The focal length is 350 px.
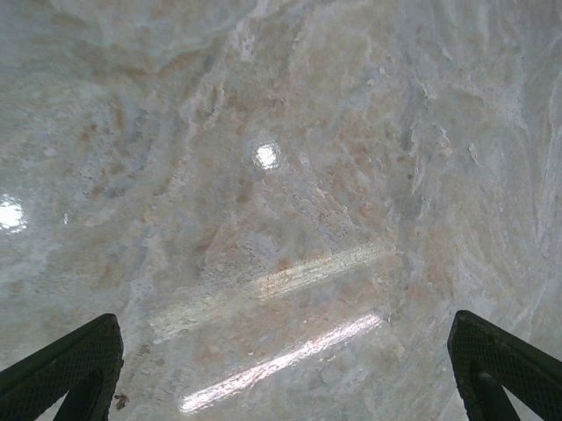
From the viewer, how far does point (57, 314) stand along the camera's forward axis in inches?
7.60

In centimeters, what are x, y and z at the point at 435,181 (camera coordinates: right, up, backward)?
(13.6, 2.9, -29.9)

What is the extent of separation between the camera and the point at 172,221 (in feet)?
0.71

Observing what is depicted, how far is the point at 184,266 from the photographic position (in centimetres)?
21.9

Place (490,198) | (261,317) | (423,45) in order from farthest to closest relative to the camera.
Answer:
(490,198) > (423,45) > (261,317)

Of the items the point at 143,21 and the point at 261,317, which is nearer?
the point at 143,21

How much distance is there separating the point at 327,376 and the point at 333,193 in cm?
14.1

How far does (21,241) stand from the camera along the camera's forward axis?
0.18m

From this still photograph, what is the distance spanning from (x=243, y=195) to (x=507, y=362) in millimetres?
182

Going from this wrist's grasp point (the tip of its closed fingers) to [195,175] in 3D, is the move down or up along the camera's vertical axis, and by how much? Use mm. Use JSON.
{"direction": "up", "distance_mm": 57}

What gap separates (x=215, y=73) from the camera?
0.22m

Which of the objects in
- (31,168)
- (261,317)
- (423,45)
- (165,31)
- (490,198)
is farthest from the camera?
(490,198)

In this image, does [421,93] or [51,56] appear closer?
[51,56]

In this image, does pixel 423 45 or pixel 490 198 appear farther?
pixel 490 198

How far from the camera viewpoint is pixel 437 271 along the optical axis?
30.4cm

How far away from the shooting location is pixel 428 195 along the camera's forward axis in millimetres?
296

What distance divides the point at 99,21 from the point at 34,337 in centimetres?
18.3

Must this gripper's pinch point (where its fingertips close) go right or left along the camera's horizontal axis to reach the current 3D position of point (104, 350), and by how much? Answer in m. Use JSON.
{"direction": "left", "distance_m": 0.046}

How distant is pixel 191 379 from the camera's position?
0.22 meters

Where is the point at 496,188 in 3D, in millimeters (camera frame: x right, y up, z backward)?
(209, 25, -329)

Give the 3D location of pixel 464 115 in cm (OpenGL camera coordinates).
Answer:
(16.7, 8.9, -30.9)

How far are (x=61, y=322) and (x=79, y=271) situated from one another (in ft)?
0.10

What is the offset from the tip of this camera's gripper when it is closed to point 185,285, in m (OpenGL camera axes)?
(-0.062, -0.013, -0.125)

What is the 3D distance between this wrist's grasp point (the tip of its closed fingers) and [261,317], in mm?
151

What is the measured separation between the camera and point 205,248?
224 millimetres

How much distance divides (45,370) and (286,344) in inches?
7.89

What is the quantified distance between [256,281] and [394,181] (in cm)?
13.9
